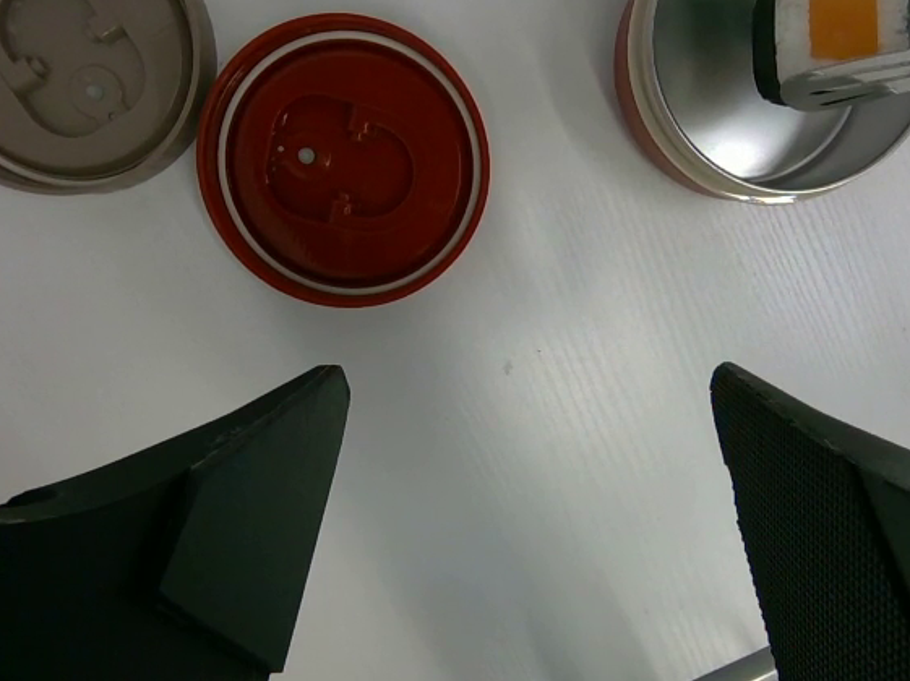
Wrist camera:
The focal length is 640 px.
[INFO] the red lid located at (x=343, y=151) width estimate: 11.7 cm
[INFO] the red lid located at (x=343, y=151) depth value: 26.8 cm
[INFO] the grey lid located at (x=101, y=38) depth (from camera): 25.1 cm
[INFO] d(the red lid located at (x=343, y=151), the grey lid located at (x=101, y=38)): 10.4 cm
